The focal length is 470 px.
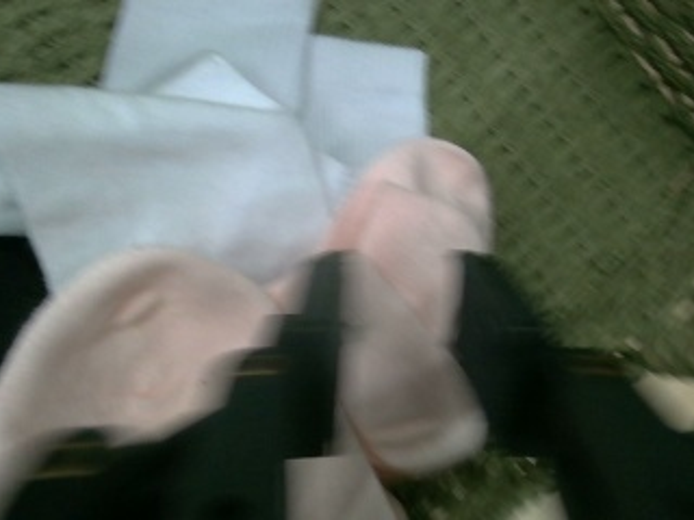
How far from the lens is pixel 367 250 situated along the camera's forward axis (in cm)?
13.8

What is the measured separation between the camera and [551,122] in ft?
0.694

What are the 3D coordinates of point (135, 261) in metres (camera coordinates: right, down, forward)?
(-0.048, 0.000, 0.109)

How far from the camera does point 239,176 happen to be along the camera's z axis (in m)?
0.132

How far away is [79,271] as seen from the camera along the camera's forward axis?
4.40 inches

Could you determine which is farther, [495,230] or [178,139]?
[495,230]

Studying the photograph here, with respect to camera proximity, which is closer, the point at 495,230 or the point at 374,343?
the point at 374,343

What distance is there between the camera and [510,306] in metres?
0.081

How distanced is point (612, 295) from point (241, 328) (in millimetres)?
145

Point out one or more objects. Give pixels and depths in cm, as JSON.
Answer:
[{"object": "pink sock", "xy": [406, 358], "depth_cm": 10.6}, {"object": "white socks", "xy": [146, 163], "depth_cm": 11.8}]

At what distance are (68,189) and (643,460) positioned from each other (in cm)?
11.9

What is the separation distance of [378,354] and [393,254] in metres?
0.030

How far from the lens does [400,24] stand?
203mm

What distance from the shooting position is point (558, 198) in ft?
0.678

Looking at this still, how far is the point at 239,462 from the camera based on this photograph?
50mm

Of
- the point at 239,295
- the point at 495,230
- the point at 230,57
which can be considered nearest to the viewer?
the point at 239,295

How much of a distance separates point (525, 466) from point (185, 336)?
9.4cm

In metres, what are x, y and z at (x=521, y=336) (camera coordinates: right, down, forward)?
(0.028, 0.012, 0.075)
